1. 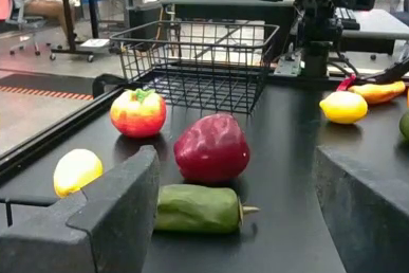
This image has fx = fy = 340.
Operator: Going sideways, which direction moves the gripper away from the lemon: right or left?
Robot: Right
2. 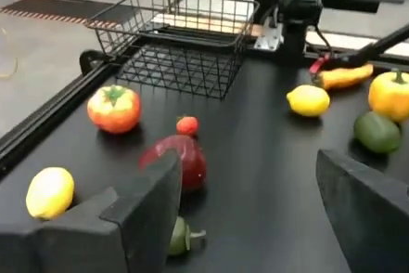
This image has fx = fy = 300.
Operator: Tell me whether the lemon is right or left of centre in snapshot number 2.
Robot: Right
